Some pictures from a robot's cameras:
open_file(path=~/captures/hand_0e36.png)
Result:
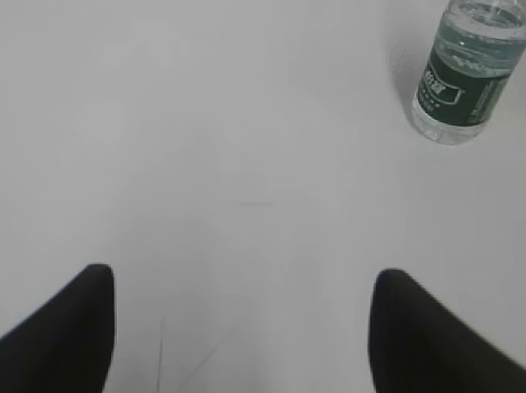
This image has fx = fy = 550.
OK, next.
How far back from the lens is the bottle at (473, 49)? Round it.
Close to 37 cm.
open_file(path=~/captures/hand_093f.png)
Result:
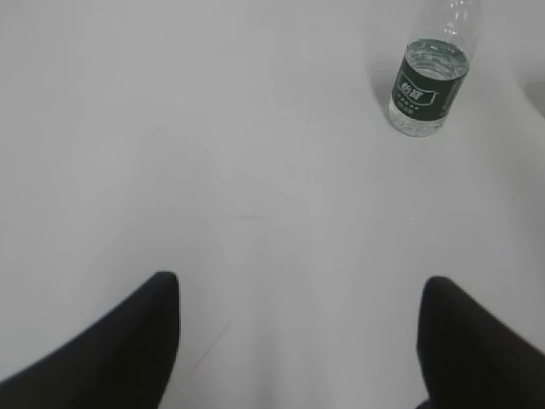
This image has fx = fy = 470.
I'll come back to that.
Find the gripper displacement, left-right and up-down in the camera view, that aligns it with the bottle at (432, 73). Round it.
Needs 11 cm right and 1 cm up to point at the bottle at (432, 73).
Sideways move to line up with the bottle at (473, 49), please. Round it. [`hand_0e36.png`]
I'd say 16 cm right.
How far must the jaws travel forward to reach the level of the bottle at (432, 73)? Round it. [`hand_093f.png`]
Close to 31 cm.
